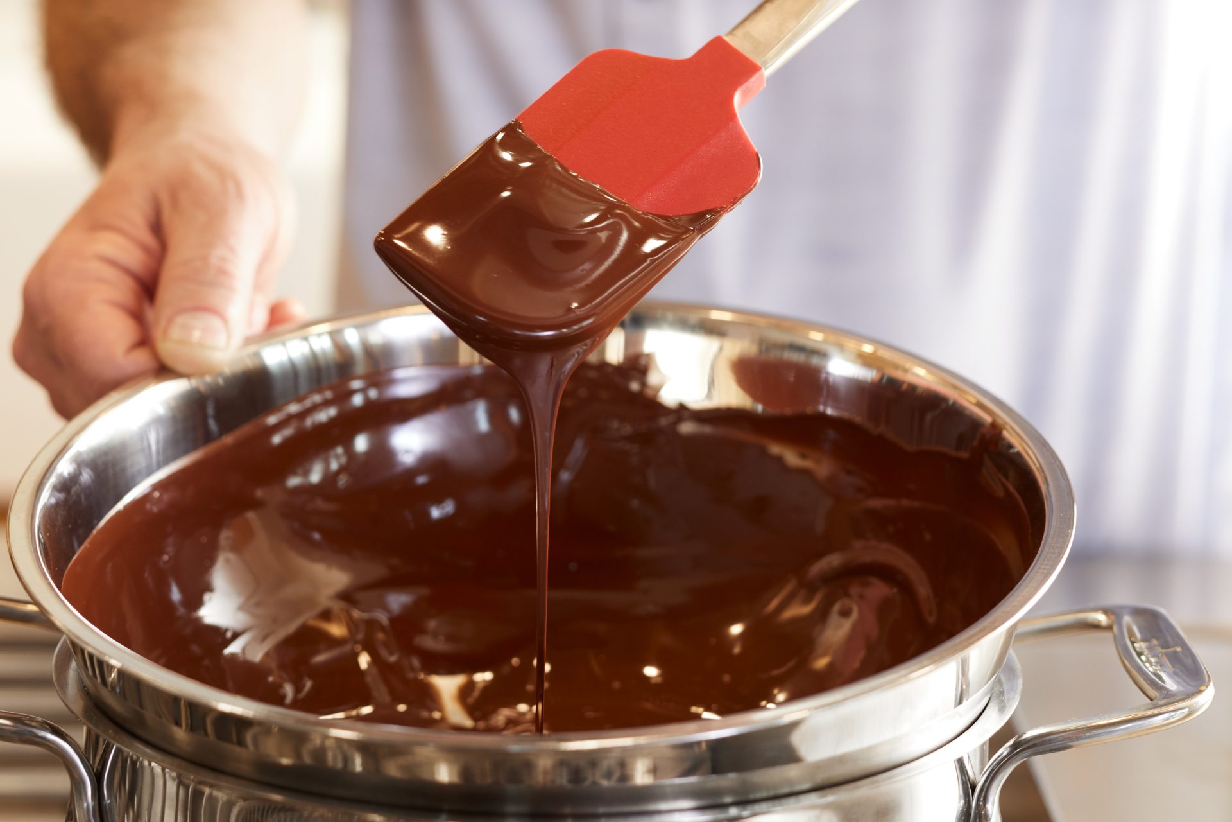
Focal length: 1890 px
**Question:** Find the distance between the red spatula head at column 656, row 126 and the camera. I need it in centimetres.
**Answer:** 39.2 centimetres

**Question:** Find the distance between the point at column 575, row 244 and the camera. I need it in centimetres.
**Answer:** 37.4 centimetres

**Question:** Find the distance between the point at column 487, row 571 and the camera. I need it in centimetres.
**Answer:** 45.9 centimetres

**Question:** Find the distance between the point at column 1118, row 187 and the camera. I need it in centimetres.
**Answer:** 57.3 centimetres

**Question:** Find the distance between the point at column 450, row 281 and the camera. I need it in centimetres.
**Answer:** 36.9 centimetres

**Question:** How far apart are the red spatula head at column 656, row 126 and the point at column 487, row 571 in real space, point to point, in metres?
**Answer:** 0.125 metres

